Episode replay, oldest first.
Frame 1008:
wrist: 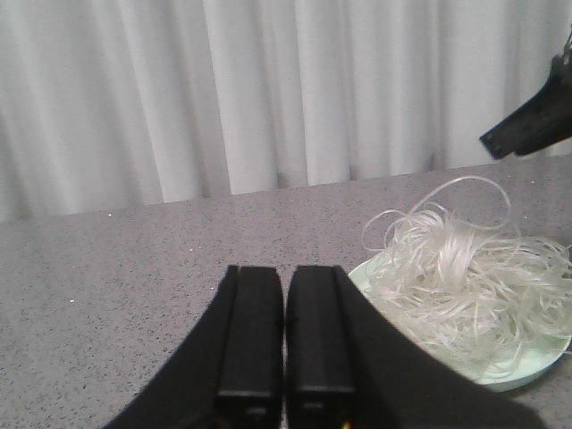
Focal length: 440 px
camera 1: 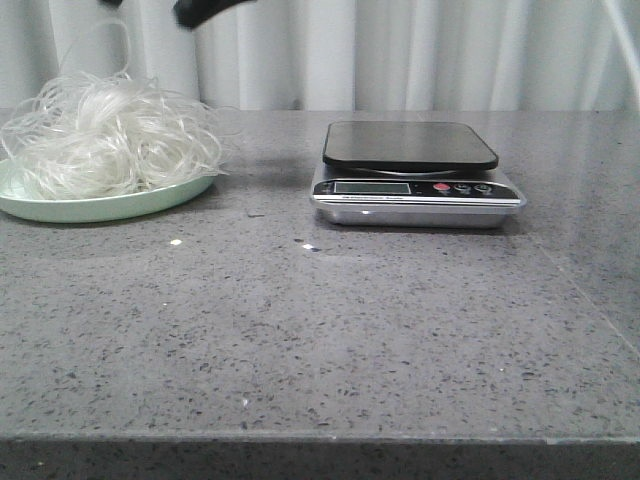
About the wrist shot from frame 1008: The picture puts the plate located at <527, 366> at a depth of 315 mm.
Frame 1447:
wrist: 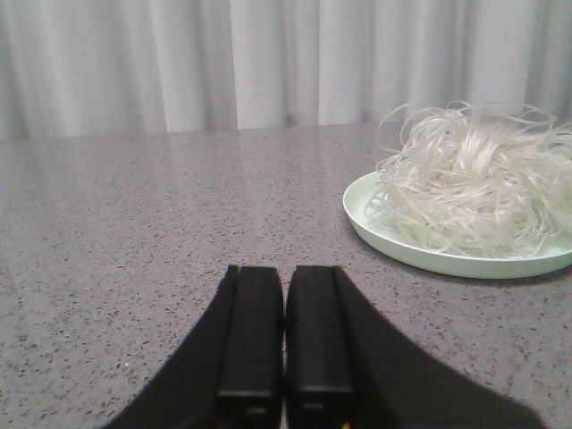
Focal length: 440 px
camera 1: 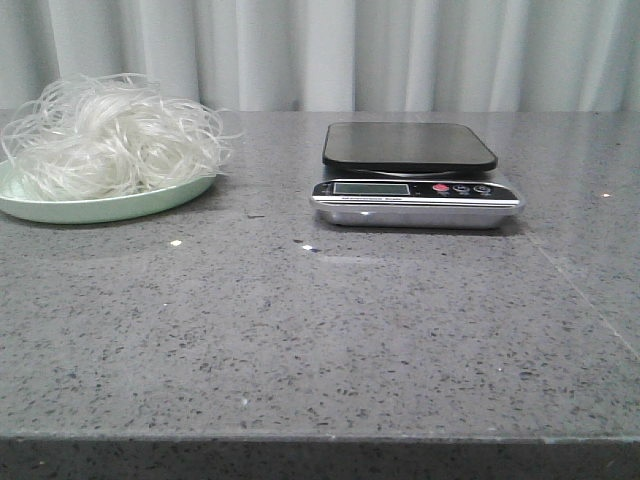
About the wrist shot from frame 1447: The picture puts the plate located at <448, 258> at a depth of 271 mm.
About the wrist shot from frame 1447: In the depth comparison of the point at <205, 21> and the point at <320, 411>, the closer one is the point at <320, 411>.
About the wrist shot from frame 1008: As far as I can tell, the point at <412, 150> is 725 mm from the camera.
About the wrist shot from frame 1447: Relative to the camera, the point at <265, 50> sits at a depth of 670 mm.
